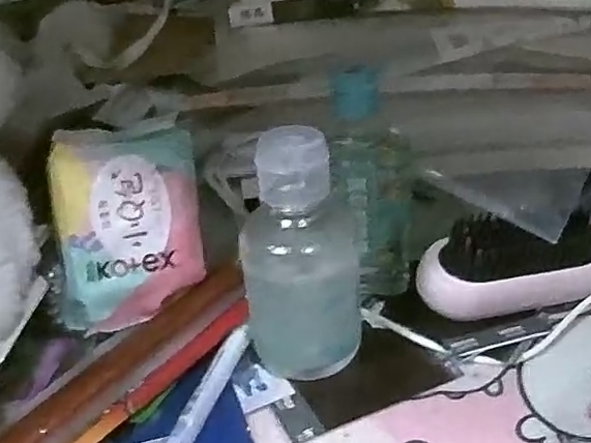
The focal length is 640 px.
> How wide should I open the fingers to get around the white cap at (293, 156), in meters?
Approximately 0.027 meters.
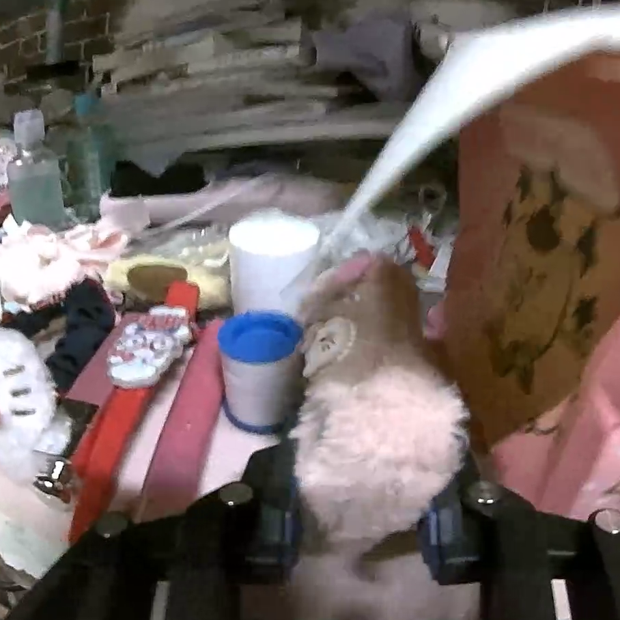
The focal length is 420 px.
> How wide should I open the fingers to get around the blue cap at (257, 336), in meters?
Approximately 0.028 meters.
